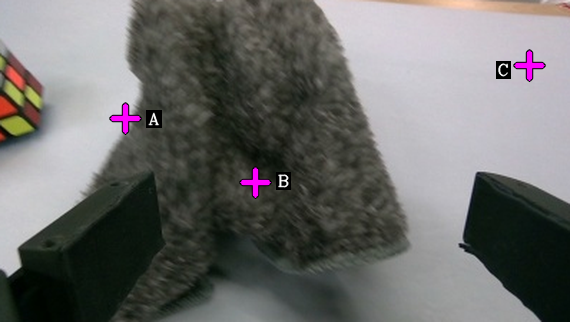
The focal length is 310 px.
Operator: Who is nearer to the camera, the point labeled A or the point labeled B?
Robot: the point labeled B
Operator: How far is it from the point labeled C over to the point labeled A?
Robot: 33.4 centimeters
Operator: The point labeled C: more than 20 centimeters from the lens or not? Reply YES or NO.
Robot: YES
